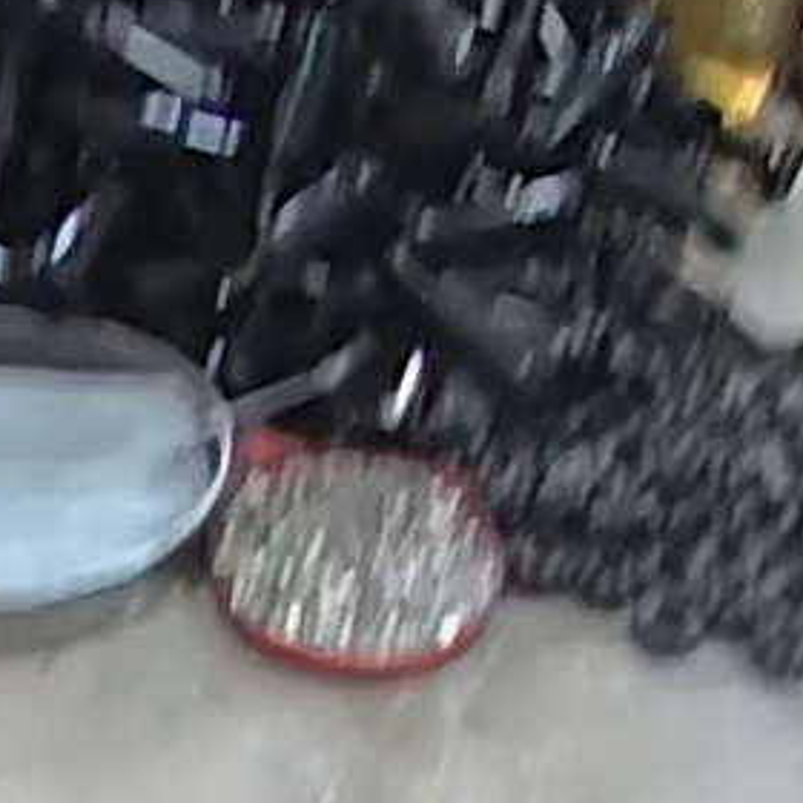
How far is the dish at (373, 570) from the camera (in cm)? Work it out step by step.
Edges: (210, 557), (503, 557)
Physical size ~ 8.4 cm
Apparent size = 503 - 210 = 293 px
Focal length ~ 1920 px
Depth = focal length * physical size / apparent size = 1920 * 8.4 / 293 = 55.0 cm
